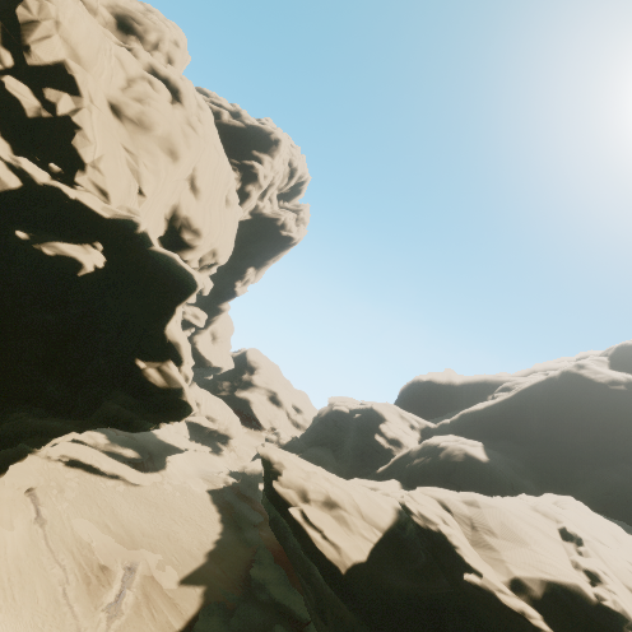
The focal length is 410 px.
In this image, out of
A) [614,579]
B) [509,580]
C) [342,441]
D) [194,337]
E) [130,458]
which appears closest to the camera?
[509,580]

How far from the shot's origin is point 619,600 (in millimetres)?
16736

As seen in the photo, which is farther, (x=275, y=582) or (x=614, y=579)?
(x=275, y=582)

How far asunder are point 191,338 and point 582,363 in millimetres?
57264

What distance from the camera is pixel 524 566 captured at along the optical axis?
1781 centimetres

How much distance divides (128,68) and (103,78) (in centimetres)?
379

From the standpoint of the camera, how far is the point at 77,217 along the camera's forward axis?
15156mm

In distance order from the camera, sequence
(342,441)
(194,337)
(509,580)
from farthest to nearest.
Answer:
(194,337) > (342,441) > (509,580)

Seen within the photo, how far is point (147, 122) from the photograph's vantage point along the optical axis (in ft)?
73.0

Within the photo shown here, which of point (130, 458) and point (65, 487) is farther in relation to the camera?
point (130, 458)

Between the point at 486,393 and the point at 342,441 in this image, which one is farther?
the point at 486,393

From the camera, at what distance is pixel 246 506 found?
49512 mm

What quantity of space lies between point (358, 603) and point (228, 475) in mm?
41681

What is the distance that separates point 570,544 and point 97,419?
21926 millimetres

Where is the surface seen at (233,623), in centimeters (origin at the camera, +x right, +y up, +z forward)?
(-639, -2360, 3380)

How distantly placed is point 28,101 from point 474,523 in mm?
27776

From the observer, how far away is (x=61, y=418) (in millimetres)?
15177

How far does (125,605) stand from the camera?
105ft

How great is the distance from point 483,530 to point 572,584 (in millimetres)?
3642

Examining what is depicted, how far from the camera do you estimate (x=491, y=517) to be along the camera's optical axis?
20.6 metres

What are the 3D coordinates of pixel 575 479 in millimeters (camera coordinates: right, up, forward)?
(27689, -17221, 45410)

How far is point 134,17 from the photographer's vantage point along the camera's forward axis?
30.7m

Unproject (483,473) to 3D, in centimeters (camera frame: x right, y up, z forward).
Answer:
(1701, -1574, 4310)
